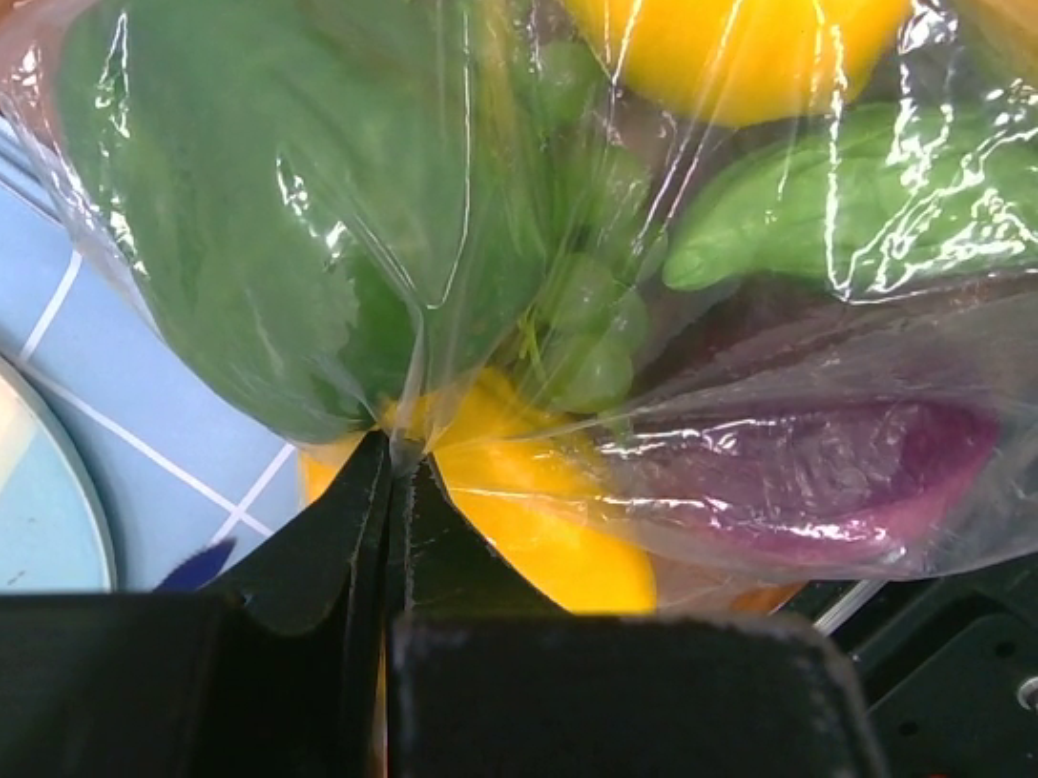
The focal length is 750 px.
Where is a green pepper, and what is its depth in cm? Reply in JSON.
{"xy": [323, 224], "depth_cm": 14.3}
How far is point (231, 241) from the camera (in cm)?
15.6
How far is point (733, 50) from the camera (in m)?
0.150
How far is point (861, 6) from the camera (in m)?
0.146
